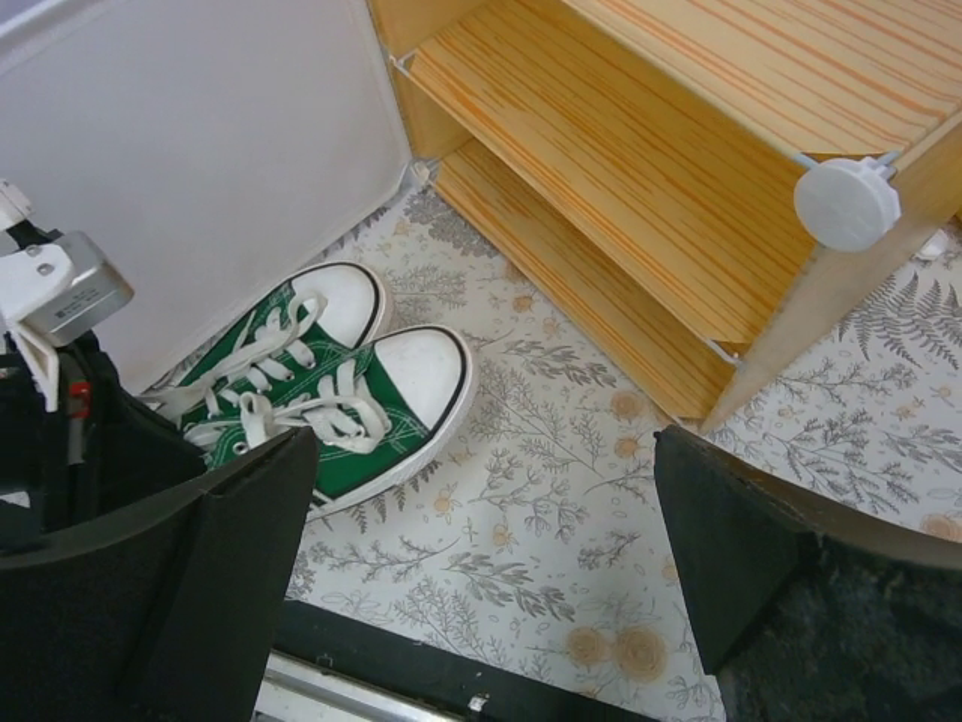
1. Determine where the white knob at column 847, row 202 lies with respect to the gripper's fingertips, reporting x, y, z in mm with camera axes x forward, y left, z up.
(60, -130, 78)
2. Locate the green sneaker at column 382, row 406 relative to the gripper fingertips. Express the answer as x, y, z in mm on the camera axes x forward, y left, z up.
(216, 64, -6)
